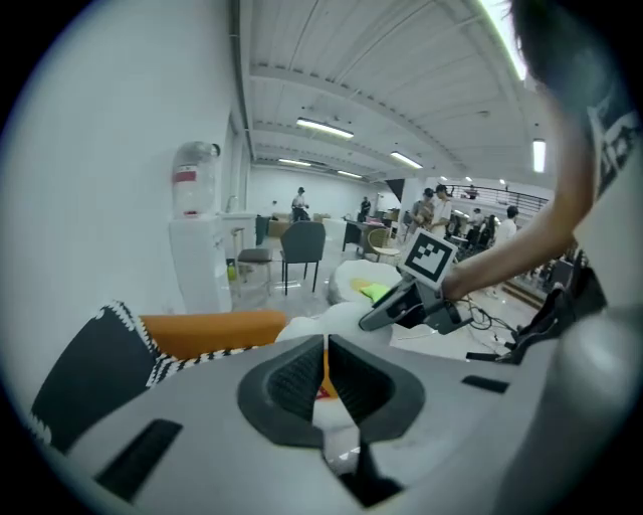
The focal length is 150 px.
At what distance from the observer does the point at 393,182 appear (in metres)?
5.184

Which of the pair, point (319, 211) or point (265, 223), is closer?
point (265, 223)

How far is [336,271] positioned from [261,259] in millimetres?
826

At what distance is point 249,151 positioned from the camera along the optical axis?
12.974ft

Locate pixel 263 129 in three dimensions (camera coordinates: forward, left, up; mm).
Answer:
(2838, 1413, 3073)

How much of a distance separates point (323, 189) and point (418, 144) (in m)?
3.263

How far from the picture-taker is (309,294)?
67.26 inches

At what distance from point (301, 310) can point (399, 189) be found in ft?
19.367

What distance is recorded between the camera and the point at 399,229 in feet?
16.007

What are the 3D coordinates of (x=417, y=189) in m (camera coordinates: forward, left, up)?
(4.649, -3.363, 2.450)

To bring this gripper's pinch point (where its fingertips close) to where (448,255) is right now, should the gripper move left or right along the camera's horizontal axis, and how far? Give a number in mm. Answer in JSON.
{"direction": "right", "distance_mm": 160}

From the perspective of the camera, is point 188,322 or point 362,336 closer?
point 362,336

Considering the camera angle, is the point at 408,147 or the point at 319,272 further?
the point at 408,147

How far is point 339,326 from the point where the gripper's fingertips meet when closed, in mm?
149

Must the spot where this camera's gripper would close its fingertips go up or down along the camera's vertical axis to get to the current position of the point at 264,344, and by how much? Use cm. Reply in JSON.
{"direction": "down", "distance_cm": 29.5}

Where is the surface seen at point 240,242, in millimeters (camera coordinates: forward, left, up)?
(1607, 942, 174)

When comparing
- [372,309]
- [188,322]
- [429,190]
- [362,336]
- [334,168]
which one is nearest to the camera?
[362,336]

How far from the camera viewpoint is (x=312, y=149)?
167.74 inches

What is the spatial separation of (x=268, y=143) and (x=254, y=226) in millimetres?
3684

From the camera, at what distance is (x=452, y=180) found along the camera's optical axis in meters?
4.186

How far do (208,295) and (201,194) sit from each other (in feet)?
2.233

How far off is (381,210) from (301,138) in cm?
372.3

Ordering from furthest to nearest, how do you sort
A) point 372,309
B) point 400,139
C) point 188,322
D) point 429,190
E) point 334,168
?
point 334,168 > point 400,139 > point 429,190 > point 188,322 > point 372,309

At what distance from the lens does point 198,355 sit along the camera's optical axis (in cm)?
43.7

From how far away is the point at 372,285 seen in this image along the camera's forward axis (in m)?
1.570

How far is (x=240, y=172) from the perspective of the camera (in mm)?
3542

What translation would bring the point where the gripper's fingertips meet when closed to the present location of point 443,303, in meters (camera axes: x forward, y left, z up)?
(0.072, -0.167, -0.012)
